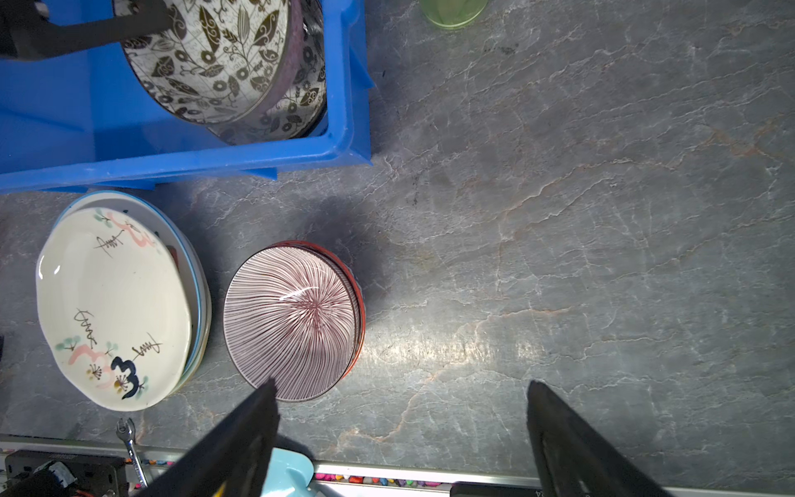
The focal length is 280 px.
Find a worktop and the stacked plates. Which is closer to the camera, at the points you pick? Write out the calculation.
Worktop: at (559, 215), depth ≈ 23.6 cm
Stacked plates: at (112, 301), depth ≈ 30.1 cm
Depths: 23.6 < 30.1
Closer to the camera: worktop
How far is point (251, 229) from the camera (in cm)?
29.5
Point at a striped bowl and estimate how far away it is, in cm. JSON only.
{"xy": [292, 318], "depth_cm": 25.7}
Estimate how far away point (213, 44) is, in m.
0.20
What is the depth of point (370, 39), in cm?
25.9
